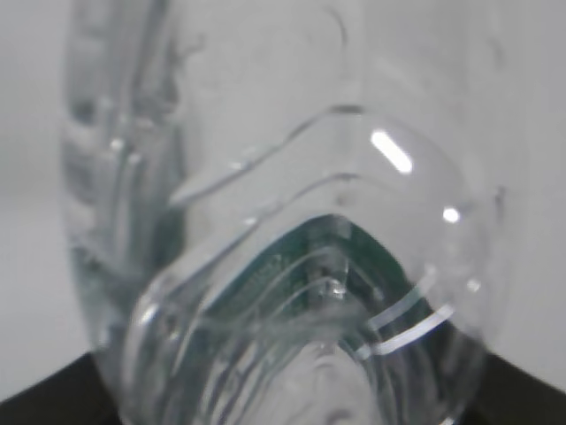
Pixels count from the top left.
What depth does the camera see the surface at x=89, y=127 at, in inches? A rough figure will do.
about 12 inches
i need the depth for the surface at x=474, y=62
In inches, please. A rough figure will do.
about 14 inches
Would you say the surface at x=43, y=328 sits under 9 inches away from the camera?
no
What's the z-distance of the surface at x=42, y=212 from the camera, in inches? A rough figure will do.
about 12 inches
